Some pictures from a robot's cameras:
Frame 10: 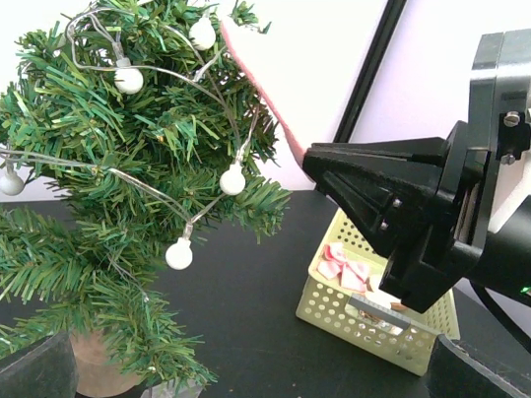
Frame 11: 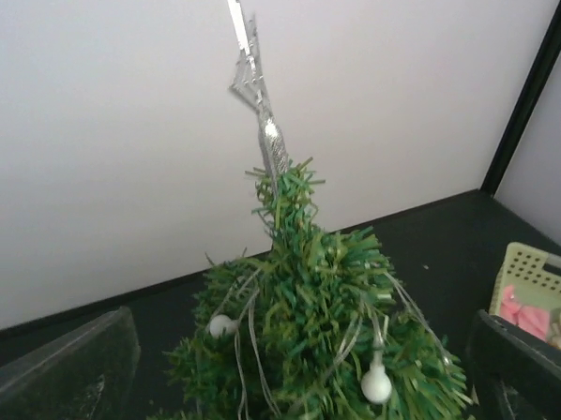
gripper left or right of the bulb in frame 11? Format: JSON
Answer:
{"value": "left"}
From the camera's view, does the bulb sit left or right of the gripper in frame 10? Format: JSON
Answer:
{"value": "left"}
